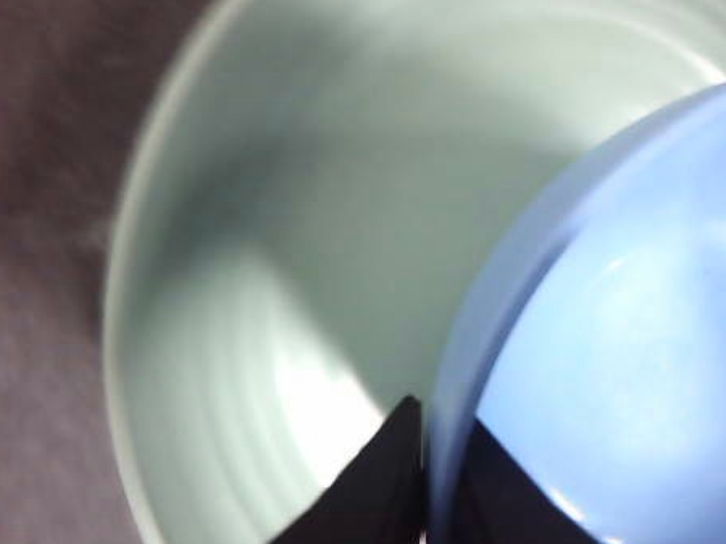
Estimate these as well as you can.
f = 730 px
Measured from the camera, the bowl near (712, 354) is 16 centimeters away.
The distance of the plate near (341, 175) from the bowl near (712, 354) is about 9 centimeters.
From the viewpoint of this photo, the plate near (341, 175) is 16 centimeters away.
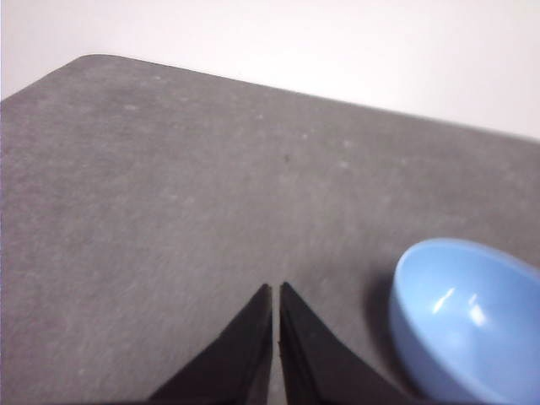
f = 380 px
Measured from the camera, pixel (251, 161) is 46 centimeters away.
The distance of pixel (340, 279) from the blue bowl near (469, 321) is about 10 centimeters.
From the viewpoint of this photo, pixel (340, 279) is 32 centimeters away.
